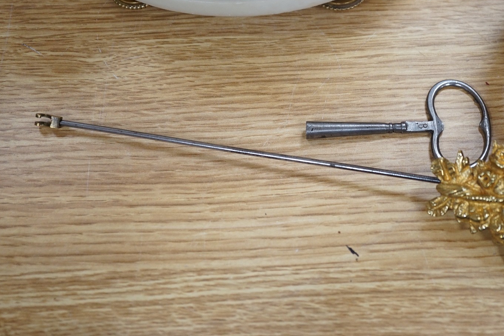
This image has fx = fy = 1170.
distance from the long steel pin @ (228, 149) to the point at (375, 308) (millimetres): 88
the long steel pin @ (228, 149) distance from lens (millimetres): 476
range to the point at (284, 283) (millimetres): 459
